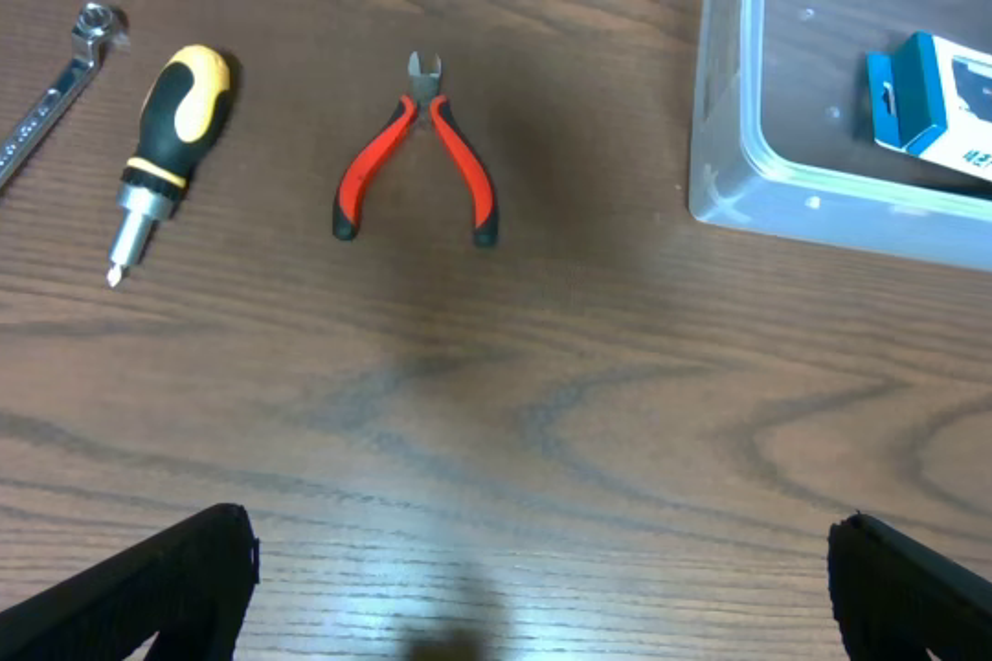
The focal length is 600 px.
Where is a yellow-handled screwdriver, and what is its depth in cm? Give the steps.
Position in the image: (188, 101)
Edges: (110, 260), (214, 51)
Span in pixels = sqrt((214 - 110)^2 + (260 - 51)^2) = 233 px
True span: about 11.0 cm
Depth = focal length * true span / span in pixels = 600 * 11.0 / 233 = 28.3 cm
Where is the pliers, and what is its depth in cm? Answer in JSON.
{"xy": [425, 100], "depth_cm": 31.5}
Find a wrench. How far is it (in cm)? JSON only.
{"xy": [98, 28], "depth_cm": 29.1}
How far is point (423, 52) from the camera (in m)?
0.32
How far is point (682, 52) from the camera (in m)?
0.34
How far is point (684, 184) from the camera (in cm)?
33.0
